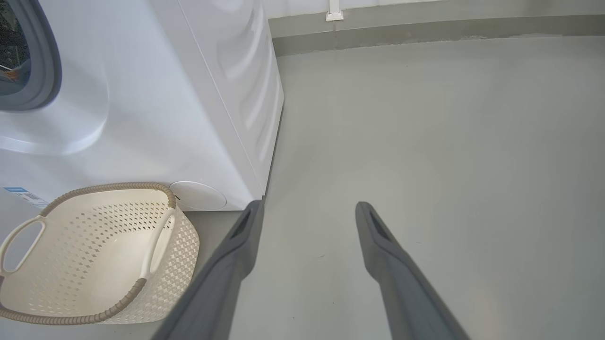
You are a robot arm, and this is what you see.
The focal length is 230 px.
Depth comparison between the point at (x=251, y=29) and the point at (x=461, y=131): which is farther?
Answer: The point at (x=461, y=131)
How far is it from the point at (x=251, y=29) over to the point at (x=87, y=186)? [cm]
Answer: 41.6 cm
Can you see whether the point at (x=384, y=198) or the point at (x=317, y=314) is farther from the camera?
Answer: The point at (x=384, y=198)
